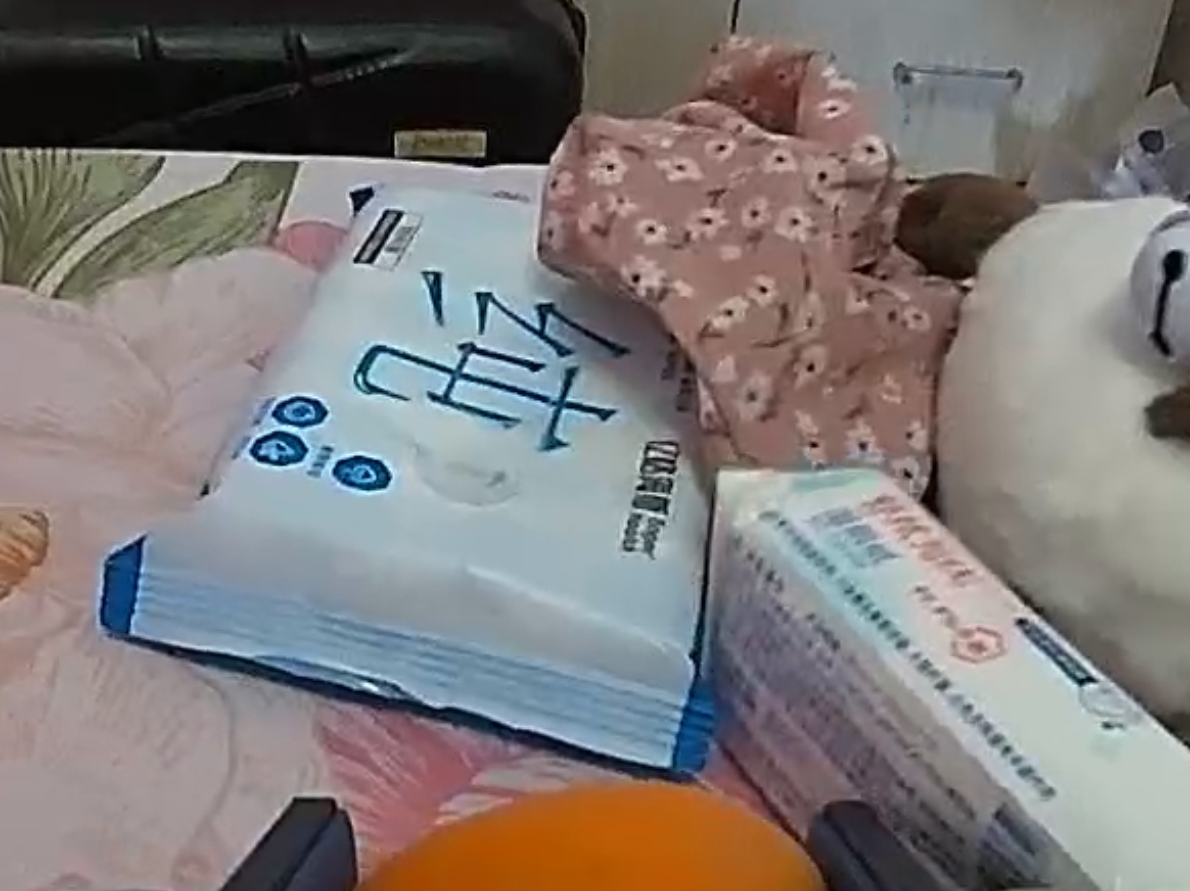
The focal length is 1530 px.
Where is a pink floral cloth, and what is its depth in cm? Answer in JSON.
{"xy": [737, 242], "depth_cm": 21.8}
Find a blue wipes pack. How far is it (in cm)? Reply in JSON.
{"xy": [450, 487], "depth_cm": 21.3}
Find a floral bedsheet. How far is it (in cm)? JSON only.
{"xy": [21, 650], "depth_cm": 20.6}
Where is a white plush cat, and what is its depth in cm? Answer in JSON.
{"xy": [1186, 487], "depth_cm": 18.6}
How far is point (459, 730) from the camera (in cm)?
20.5
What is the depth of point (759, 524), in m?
0.188
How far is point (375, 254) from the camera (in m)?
0.264
